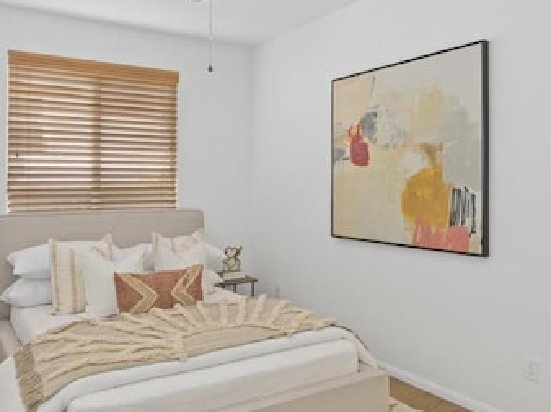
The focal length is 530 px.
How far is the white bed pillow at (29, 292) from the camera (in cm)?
352.1
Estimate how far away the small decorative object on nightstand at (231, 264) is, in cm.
460.5
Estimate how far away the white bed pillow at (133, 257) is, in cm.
369.1
